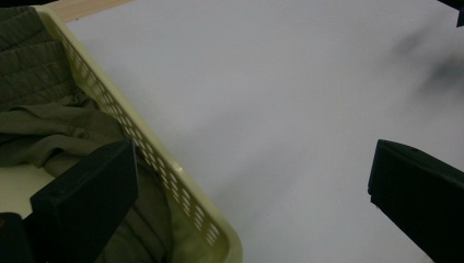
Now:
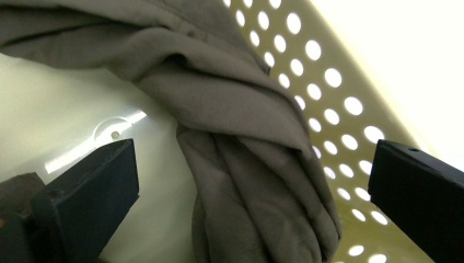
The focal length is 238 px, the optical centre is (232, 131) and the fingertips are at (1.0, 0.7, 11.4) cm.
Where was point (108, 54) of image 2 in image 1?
[25, 154]
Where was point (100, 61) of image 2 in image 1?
[22, 159]
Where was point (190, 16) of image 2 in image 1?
[82, 124]
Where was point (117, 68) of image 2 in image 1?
[33, 161]
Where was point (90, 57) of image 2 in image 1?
[15, 157]
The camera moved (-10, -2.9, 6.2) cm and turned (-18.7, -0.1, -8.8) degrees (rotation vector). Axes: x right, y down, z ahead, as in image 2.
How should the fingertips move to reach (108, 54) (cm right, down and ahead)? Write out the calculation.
Match in image 1: (25, 154)
Lens distortion: small
Corrected for the turn = (25, 154) rotated by (18.7, 0.1, 8.8) degrees = (21, 42)
Disparity in x = 21 - 108 = -87 px
Pixels from centre = 21 - 232 = -211 px
Depth = (focal length * move right - pixels from centre * move ahead) / disparity = (238 * (-10) - (-211) * 6.2) / (-87) = (-2380 - (-1308.2)) / (-87) = -1071.8 / (-87) = 12.3 cm
Right of the camera = (x - centre x) * depth / focal length = (108 - 232) * 12.3 / 238 = -6.4 cm
Down from the camera = (y - centre y) * depth / focal length = (54 - 131) * 12.3 / 238 = -4.0 cm
Offset = (right, down, depth) - fingertips = (-6.4, -4.0, 12.3) - (1.0, 0.7, 11.4) = (-7.4, -4.7, 0.9) cm
Between the fingers? no
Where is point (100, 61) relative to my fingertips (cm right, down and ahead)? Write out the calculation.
Match in image 1: (22, 159)
Lens distortion: small
Corrected for the turn = (22, 159) rotated by (18.7, 0.1, 8.8) degrees = (19, 47)
Disparity in x = 19 - 100 = -81 px
Pixels from centre = 19 - 232 = -213 px
Depth = (focal length * move right - pixels from centre * move ahead) / disparity = (238 * (-10) - (-213) * 6.2) / (-81) = (-2380 - (-1320.6)) / (-81) = -1059.4 / (-81) = 13.1 cm
Right of the camera = (x - centre x) * depth / focal length = (100 - 232) * 13.1 / 238 = -7.3 cm
Down from the camera = (y - centre y) * depth / focal length = (61 - 131) * 13.1 / 238 = -3.9 cm
Offset = (right, down, depth) - fingertips = (-7.3, -3.9, 13.1) - (1.0, 0.7, 11.4) = (-8.3, -4.6, 1.7) cm
Between the fingers? no
